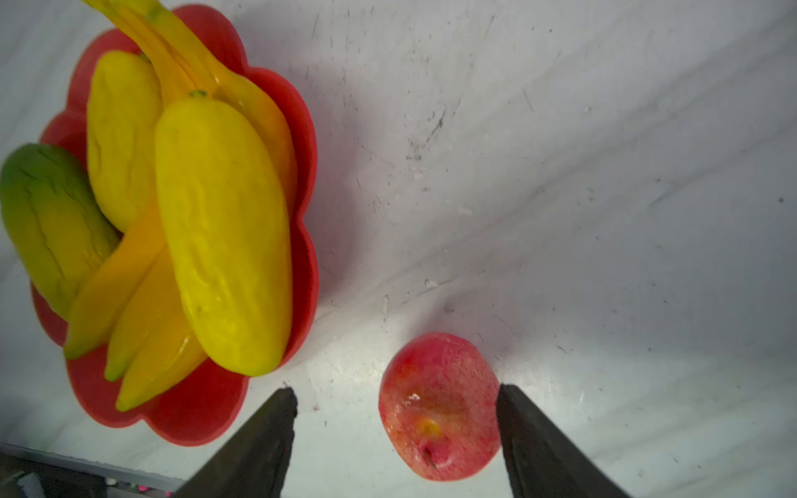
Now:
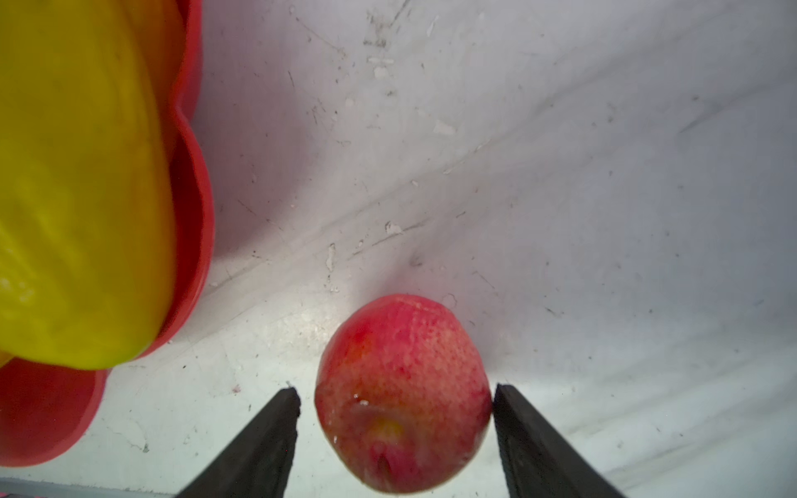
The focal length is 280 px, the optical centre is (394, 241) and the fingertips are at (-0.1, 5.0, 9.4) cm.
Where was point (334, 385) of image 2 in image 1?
[392, 394]
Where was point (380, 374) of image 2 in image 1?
[422, 385]
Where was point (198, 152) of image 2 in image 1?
[311, 243]
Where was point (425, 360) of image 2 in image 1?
[452, 376]
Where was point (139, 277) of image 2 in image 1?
[279, 321]
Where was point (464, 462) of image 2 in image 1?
[485, 455]
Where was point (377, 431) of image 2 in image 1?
[422, 428]
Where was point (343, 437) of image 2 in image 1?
[398, 432]
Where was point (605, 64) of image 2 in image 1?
[582, 160]
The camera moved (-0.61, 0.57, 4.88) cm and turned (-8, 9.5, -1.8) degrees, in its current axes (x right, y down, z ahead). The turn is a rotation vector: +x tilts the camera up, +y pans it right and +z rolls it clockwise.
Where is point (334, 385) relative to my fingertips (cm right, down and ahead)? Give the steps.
In image 1: (392, 394)
Lens distortion: small, but non-square pixels can throw off triangulation
Depth by eye ≈ 8.7 cm
Right of the camera ≈ -1.8 cm
Down from the camera ≈ 4.2 cm
Offset = (right, down, depth) − fingertips = (-1.8, 4.2, 8.7) − (-0.1, 5.0, 9.4) = (-1.7, -0.8, -0.7) cm
Is that point where the fingertips would close? maybe
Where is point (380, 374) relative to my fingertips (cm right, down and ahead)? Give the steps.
In image 1: (422, 385)
Lens distortion: small, but non-square pixels can throw off triangulation
Depth by eye ≈ 8.2 cm
Right of the camera ≈ -0.4 cm
Down from the camera ≈ 3.6 cm
Offset = (right, down, depth) − fingertips = (-0.4, 3.6, 8.2) − (-0.1, 5.0, 9.4) = (-0.3, -1.4, -1.2) cm
Is that point where the fingertips would close? no
